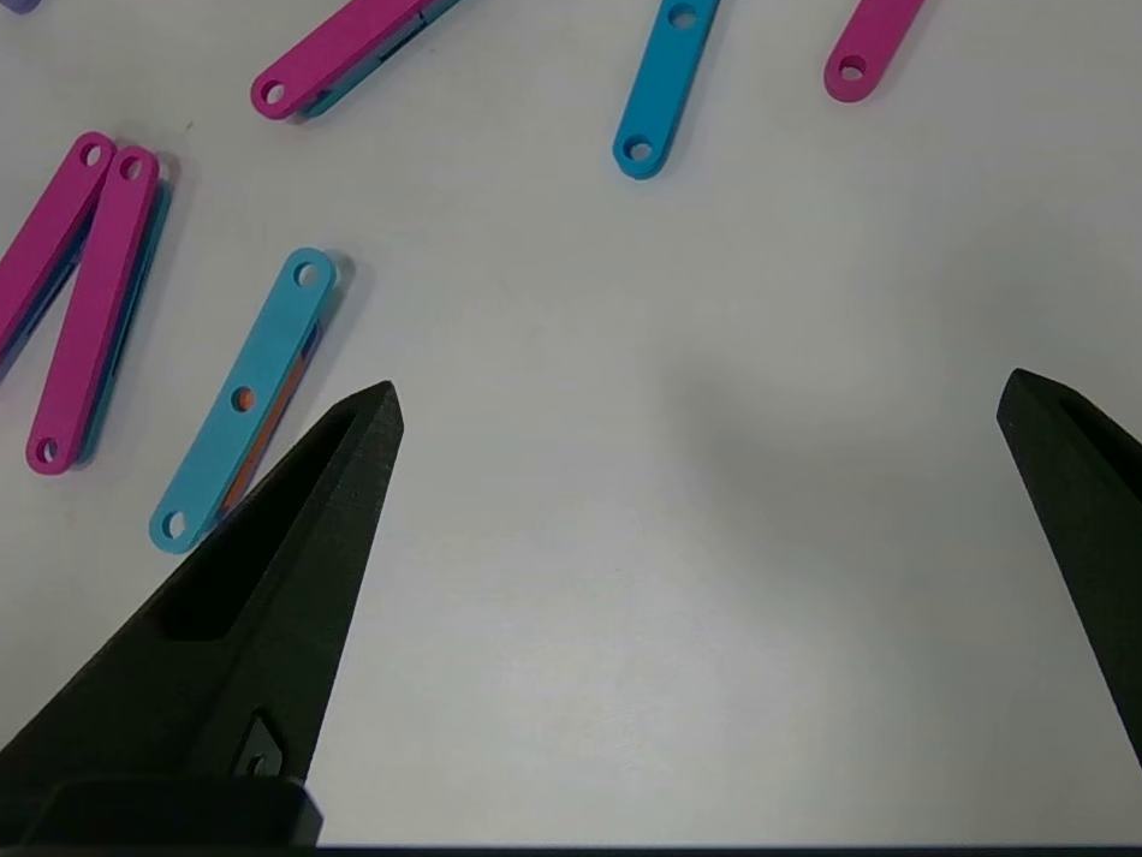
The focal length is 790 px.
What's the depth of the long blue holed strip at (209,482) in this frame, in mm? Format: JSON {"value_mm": 275}
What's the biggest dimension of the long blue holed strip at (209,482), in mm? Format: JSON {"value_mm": 117}
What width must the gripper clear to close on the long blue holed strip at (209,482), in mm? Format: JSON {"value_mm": 23}
